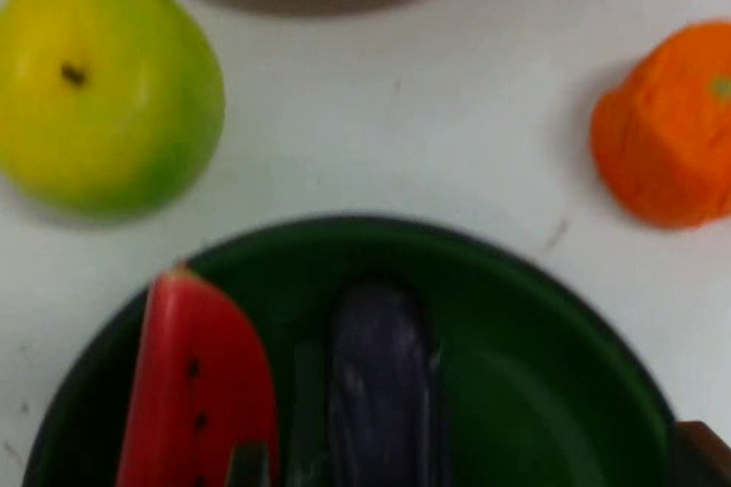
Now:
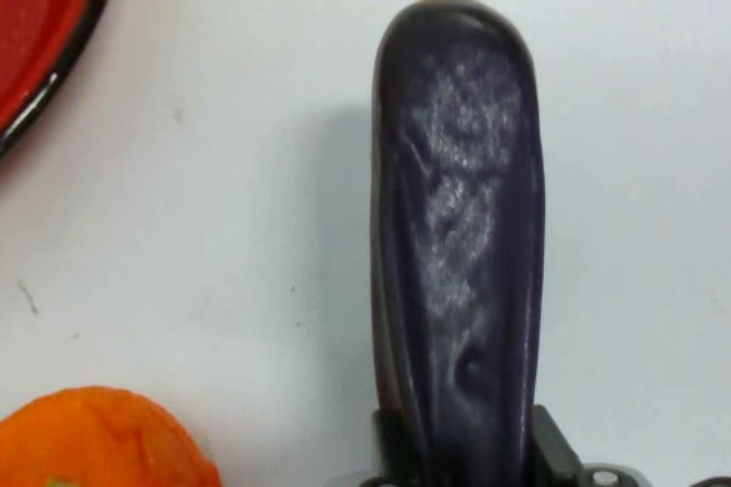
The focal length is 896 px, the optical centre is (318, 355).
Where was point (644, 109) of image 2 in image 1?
out of view
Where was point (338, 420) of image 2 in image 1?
out of view
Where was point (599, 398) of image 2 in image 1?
out of view
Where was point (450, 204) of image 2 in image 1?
out of view
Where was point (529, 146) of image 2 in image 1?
out of view
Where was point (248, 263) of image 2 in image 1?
out of view
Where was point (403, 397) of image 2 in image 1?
out of view
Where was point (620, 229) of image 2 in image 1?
out of view
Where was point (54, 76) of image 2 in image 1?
out of view
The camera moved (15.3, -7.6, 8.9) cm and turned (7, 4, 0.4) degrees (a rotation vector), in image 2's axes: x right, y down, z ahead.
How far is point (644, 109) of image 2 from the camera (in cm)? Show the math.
In image 1: out of view, so can't triangulate
Depth ≈ 25.2 cm
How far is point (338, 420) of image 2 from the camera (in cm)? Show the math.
In image 1: out of view, so can't triangulate
Depth ≈ 23.7 cm
